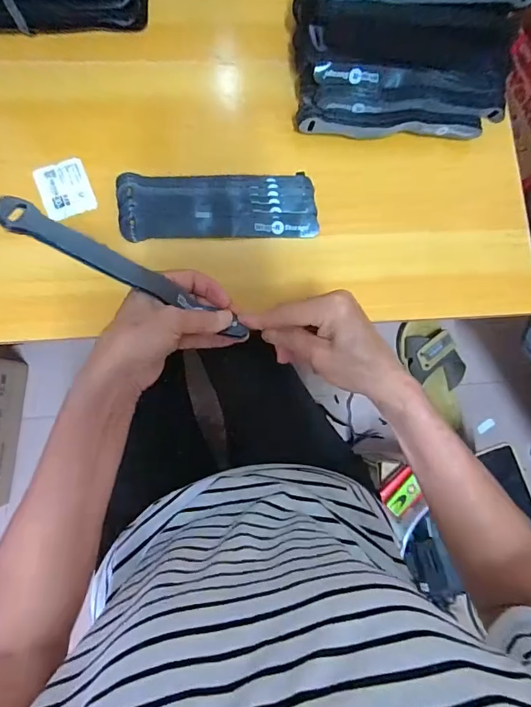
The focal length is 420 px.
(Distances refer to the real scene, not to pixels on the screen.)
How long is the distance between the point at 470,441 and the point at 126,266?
905 mm

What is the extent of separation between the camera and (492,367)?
96.5 centimetres

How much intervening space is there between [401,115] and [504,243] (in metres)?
0.178

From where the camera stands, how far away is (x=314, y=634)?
22.5 centimetres

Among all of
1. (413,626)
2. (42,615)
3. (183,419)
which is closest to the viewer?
(413,626)

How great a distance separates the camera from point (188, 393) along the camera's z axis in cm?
56.3

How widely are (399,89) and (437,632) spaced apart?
18.34 inches

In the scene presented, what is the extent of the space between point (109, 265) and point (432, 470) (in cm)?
28.9

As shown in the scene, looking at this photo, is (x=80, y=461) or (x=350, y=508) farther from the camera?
(x=350, y=508)

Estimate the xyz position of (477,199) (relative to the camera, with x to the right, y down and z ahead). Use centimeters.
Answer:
(23.5, -17.2, 46.6)

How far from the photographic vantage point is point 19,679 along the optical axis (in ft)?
0.838

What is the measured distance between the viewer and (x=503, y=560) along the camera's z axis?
1.050ft

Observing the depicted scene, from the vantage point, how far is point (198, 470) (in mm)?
572

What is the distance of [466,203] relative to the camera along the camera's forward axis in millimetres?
465

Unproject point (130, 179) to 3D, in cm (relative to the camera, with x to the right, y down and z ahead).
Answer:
(-13.7, -17.6, 41.2)

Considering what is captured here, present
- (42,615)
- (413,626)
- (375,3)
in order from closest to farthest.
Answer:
(413,626)
(42,615)
(375,3)

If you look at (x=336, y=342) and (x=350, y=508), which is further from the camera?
(x=350, y=508)

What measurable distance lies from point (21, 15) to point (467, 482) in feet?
1.953

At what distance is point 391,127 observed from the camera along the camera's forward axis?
0.445 meters

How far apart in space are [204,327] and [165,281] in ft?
0.150

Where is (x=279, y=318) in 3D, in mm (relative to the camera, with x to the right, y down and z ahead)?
(10, -28, 324)

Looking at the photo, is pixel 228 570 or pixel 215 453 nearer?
pixel 228 570

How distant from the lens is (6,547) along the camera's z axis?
0.282 metres
